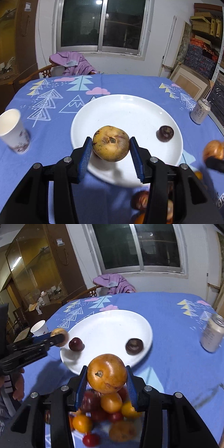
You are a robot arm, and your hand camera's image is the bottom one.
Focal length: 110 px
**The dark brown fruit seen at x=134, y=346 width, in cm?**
It measures about 4.2 cm.

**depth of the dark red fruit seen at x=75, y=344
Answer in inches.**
Maybe 10.9 in.

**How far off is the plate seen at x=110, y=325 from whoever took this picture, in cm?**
It's roughly 35.1 cm from the lens.

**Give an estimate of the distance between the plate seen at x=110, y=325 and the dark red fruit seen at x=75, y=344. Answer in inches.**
About 5.2 in apart.

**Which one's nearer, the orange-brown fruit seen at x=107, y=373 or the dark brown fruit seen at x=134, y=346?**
The closer one is the orange-brown fruit.

